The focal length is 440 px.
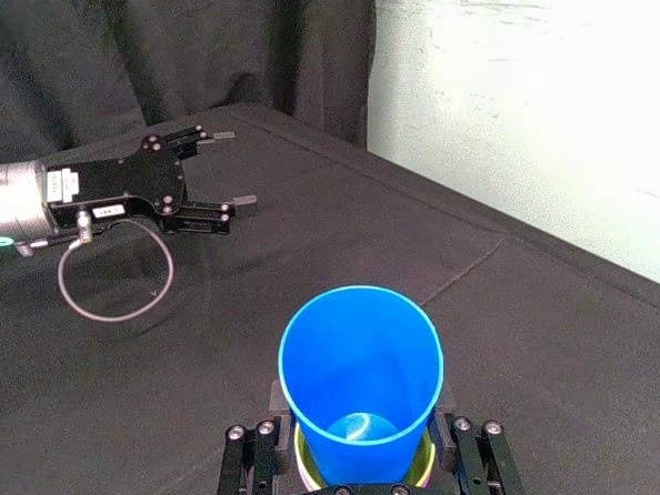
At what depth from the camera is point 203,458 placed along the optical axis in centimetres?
28.5

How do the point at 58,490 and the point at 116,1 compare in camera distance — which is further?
the point at 116,1

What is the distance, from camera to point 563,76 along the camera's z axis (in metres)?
0.637

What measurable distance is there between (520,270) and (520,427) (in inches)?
6.74

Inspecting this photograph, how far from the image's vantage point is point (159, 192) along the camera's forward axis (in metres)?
0.333

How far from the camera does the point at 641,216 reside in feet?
2.057

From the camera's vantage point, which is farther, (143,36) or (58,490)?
(143,36)

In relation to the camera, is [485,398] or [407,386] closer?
[407,386]

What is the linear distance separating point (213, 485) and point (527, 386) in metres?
0.228

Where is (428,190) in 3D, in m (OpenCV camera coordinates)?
(0.122, -0.071, 0.546)

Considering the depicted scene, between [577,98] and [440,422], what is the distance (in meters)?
0.642

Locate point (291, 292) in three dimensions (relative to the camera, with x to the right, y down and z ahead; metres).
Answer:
(-0.036, 0.042, 0.410)

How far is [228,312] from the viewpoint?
1.290ft

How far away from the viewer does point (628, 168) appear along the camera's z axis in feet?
2.024

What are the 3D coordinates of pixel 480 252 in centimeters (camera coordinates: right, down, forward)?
(15.3, 0.5, 44.5)

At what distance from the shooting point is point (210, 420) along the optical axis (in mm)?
308

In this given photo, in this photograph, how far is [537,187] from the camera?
2.432 feet

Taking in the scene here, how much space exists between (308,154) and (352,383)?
481mm

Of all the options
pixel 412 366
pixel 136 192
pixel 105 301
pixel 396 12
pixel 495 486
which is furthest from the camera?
pixel 396 12

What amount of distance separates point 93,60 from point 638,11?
0.754 m

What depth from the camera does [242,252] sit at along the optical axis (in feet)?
1.515

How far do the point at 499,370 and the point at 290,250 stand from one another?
23.4 centimetres

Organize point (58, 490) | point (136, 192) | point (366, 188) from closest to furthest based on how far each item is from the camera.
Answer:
point (58, 490)
point (136, 192)
point (366, 188)
